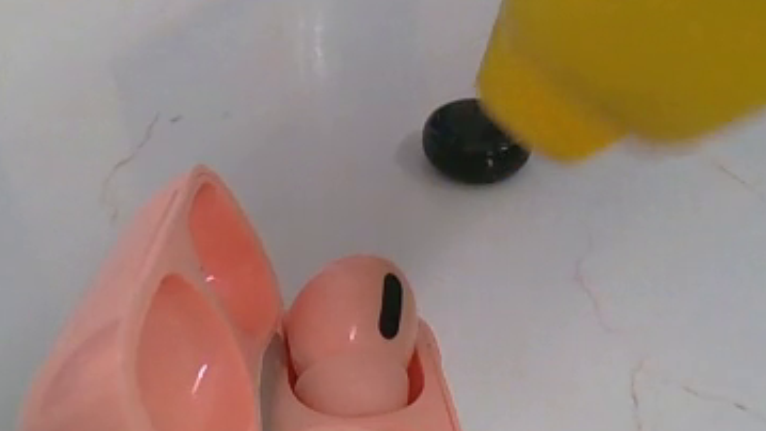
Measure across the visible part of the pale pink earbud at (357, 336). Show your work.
Real size ~ 1.4 cm
Endpoints: (286, 336), (415, 336)
Apparent size = 415 - 286 = 129 px
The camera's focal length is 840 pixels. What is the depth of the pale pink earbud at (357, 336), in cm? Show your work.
Depth = focal length * real size / apparent size = 840 * 1.4 / 129 = 9.1 cm
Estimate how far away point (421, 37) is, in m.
0.479
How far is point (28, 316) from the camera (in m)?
0.316
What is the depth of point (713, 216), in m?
0.354
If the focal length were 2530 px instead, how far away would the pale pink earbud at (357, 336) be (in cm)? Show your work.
Depth = focal length * real size / apparent size = 2530 * 1.4 / 129 = 27.5 cm
